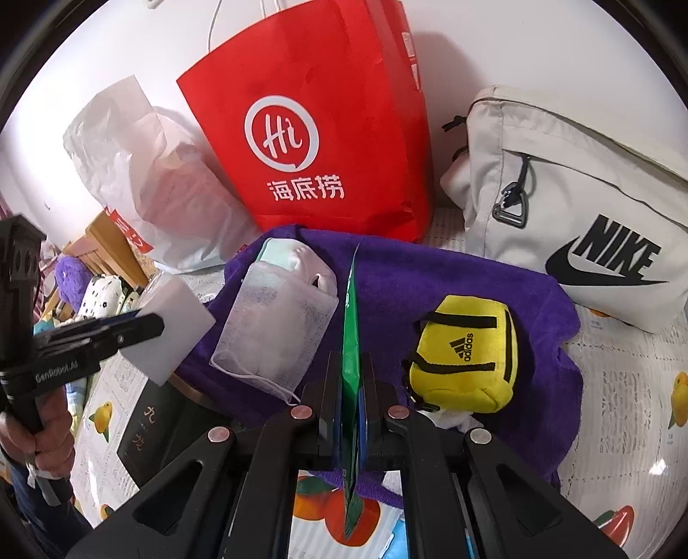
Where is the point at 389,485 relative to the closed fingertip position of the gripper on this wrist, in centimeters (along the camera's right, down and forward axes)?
(2.4, 8.5, 0.4)

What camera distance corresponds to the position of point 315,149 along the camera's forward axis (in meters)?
0.215

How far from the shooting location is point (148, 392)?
0.184 meters

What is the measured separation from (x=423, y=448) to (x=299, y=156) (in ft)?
0.816

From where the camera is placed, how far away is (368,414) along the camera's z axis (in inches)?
2.87

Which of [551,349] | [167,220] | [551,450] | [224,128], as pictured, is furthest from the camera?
[167,220]

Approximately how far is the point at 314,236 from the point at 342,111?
147mm

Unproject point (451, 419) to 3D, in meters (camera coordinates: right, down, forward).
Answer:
(0.070, 0.087, 0.157)

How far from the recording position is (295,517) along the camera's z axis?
0.151m

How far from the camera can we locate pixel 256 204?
314 millimetres

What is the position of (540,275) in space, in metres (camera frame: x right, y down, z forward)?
(0.168, -0.015, 0.188)

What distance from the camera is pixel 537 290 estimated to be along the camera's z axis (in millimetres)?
188

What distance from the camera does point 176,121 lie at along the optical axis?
0.323 m

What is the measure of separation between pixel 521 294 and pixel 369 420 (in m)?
0.198

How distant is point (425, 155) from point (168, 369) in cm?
31.8

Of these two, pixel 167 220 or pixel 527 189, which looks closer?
pixel 527 189

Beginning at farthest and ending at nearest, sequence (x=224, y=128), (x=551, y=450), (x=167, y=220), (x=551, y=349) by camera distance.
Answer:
(x=167, y=220)
(x=224, y=128)
(x=551, y=349)
(x=551, y=450)

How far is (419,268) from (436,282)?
22 mm

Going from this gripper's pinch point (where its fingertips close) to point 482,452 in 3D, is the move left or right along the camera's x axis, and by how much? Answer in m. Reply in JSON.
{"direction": "right", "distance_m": 0.034}

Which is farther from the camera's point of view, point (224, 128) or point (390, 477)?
point (224, 128)

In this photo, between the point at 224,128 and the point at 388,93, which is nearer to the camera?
the point at 388,93

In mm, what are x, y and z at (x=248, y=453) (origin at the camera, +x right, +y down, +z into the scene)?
(-28, 45, 60)

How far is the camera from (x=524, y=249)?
194 mm

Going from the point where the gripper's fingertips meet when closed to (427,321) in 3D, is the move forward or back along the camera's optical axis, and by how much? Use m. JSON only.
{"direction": "forward", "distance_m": 0.078}

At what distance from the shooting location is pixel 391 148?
19.4cm

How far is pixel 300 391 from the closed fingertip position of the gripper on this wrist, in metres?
0.109

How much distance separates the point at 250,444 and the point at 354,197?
0.231 m
